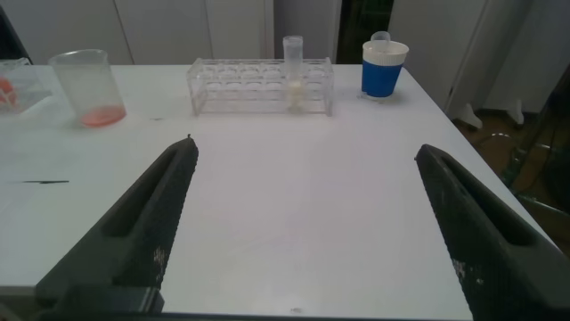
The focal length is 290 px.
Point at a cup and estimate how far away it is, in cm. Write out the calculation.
Pixel: (385, 53)
Opposite edges: (362, 58), (399, 72)
Size in pixels = sqrt((399 - 362)^2 + (72 - 58)^2) = 40 px
True size: about 6.8 cm
Distance = focal length * true size / size in pixels = 290 * 6.8 / 40 = 49.3 cm
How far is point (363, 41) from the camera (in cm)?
264.3
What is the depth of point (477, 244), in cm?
7.9
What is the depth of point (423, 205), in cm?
33.4
